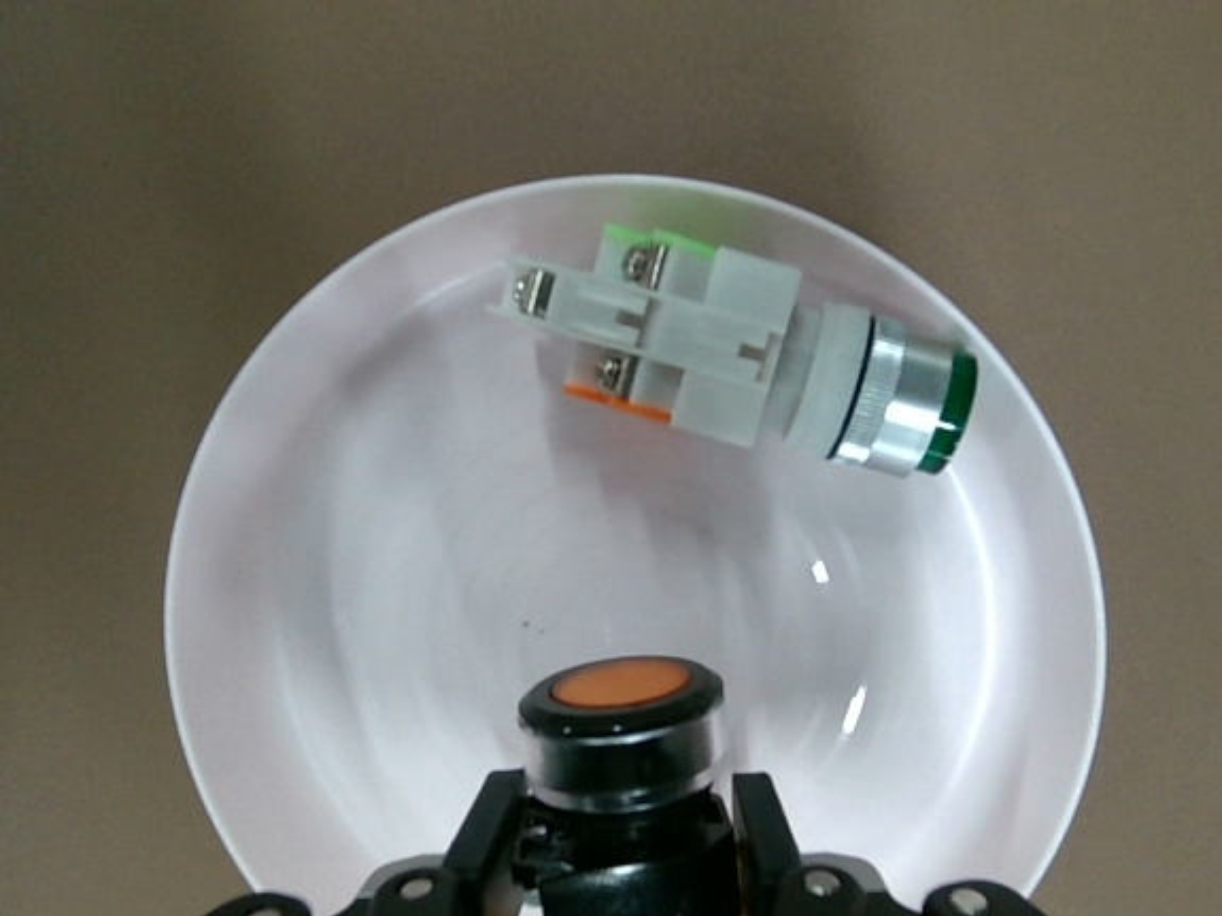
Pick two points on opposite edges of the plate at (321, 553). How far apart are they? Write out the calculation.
Actual span ≈ 17.7 cm
Edges: (171, 551), (1091, 534)
Span in the image = √((1091 - 171)² + (551 - 534)²) = 920 px
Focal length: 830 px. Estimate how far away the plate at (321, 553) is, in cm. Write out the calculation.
Distance from the camera = focal length × actual span / span in the image = 830 × 17.7 / 920 = 16.0 cm
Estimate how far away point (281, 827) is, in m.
0.177
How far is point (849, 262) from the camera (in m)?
0.146
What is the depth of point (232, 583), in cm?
17.1
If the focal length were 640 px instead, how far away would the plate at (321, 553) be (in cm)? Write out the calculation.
Distance from the camera = focal length × actual span / span in the image = 640 × 17.7 / 920 = 12.3 cm
